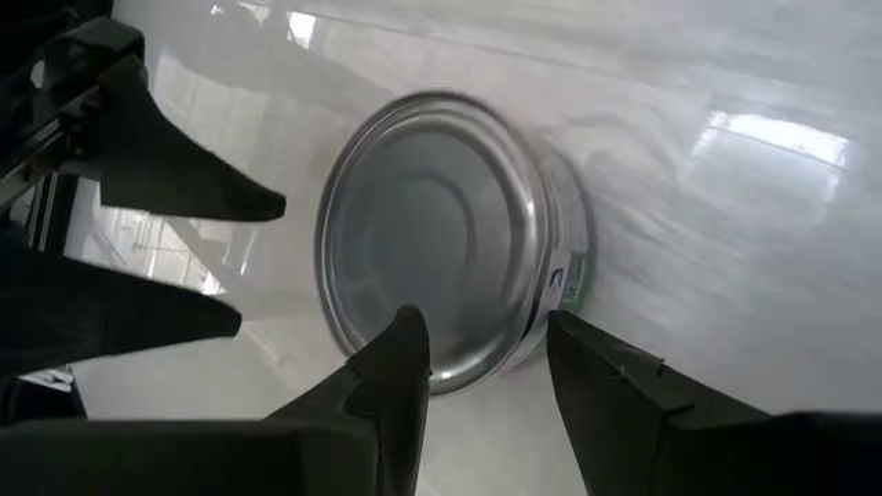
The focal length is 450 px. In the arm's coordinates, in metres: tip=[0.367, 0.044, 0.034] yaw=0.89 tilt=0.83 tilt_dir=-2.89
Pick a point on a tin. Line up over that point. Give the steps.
Tin: at (427, 236)
Going straight down, the gripper lands at: (489, 325)
Gap right in the picture ≈ -0.015 m
Gap up in the picture ≈ 0.023 m
Picture right, in the arm's axes = (cos(yaw), sin(yaw)) = (cos(0.89), sin(0.89)) = (0.629, 0.777)
Picture up, in the arm's axes = (-sin(yaw), cos(yaw)) = (-0.777, 0.629)
Move = gap right × picture right + gap up × picture up = -0.015 × (0.629, 0.777) + 0.023 × (-0.777, 0.629) = (-0.027, 0.003) m
Goal = tip + move = (0.367, 0.044) + (-0.027, 0.003) = (0.340, 0.047) m
Length of the move = √((-0.027)² + 0.003²) = 0.027 m
Lined up before the move (within 0.02 m)? 0.027 ≥ 0.02, so no
